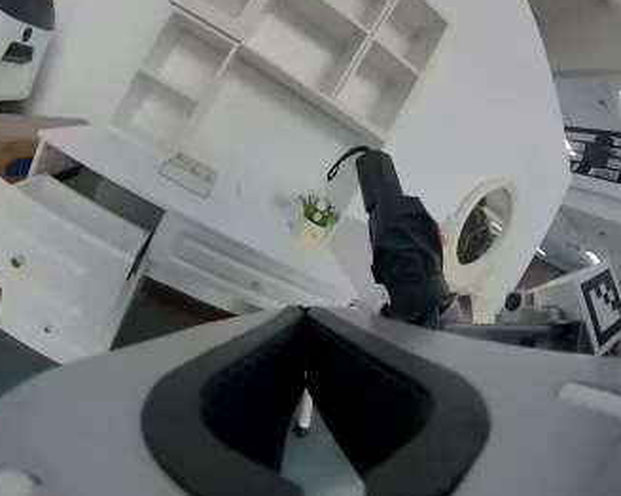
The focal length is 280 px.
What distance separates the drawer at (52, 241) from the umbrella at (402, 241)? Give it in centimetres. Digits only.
55.9
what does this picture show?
a tilted view past a gripper's dark jaws of a white desk with shelves, drawers, a small potted plant and a folded black umbrella.
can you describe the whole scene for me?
the camera is tilted, looking over a gripper at a white desk with open shelves above it and a drawer pulled out on the left. a small plant in a pale yellow pot sits on the desk, and a folded black umbrella stands up in front of a round white-framed mirror. part of a black and white printed marker shows at the right edge.
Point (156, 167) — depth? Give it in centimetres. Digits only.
84.8
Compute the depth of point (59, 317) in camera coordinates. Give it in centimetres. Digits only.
46.6
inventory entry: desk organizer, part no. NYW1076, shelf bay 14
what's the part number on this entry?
NYW1076
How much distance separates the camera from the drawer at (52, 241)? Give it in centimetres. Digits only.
41.0
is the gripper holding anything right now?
no, it doesn't look like it's holding anything.
